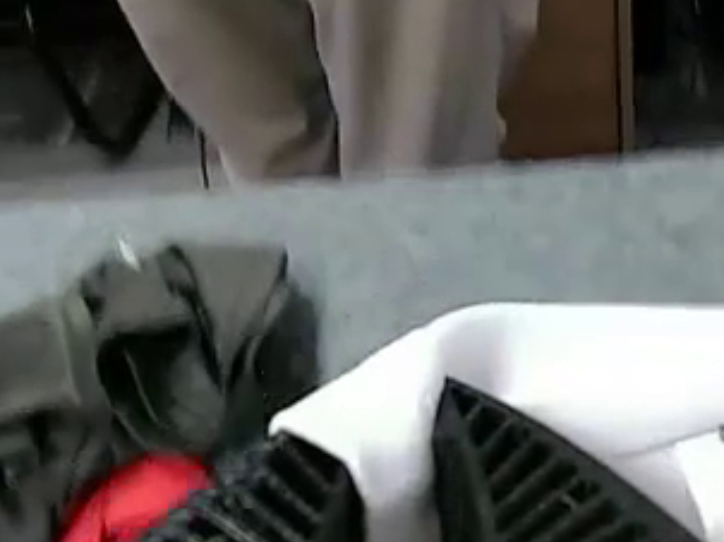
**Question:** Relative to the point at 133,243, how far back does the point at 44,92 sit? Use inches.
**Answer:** About 47.0 in further away.

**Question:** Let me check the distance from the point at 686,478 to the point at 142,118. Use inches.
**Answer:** About 63.9 in.

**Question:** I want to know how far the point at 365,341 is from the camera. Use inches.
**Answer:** Looks like 21.3 in.

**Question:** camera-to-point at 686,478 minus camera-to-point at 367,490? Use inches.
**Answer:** That's about 1.1 in.

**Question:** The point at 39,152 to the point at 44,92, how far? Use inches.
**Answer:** approx 6.5 in

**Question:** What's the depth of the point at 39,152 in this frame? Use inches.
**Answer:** Roughly 67.2 in from the viewpoint.

